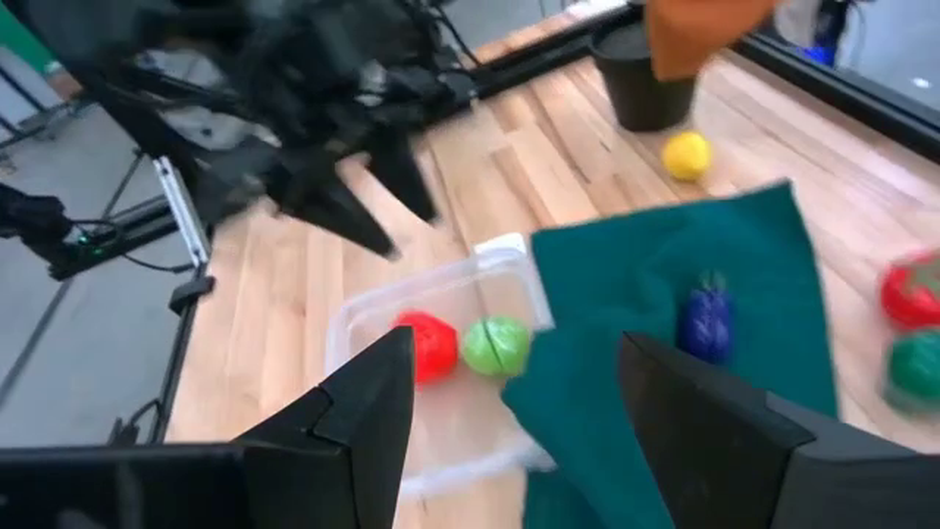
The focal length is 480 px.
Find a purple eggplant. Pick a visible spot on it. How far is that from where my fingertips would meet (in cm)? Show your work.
Where the fingertips would meet: at (512, 351), depth ≈ 10.9 cm
Purple eggplant: at (707, 329), depth ≈ 32.2 cm
Forward = object depth - fingertip depth = 32.2 - 10.9 = 21.3 cm
Right of the fingertips ≈ 15.3 cm
Down from the fingertips ≈ 2.2 cm
Total distance = √(forward² + right² + down²) = √(21.3² + 15.3² + 2.2²) = 26.3 cm
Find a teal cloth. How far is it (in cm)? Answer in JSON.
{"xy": [624, 263], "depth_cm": 41.6}
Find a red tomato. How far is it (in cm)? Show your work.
Position in the image: (435, 335)
Edge pixels: (420, 311), (443, 376)
Apparent size = √((443 - 420)² + (376 - 311)²) = 69 px
True size ≈ 5.5 cm
Depth = focal length · true size / apparent size = 480 · 5.5 / 69 = 38.3 cm
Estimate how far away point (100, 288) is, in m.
2.239
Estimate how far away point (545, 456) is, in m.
0.332
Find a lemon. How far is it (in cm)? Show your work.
Position in the image: (686, 152)
Edge pixels: (670, 139), (703, 172)
Apparent size = √((703 - 670)² + (172 - 139)²) = 47 px
True size ≈ 4.5 cm
Depth = focal length · true size / apparent size = 480 · 4.5 / 47 = 46.0 cm
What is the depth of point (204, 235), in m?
0.689
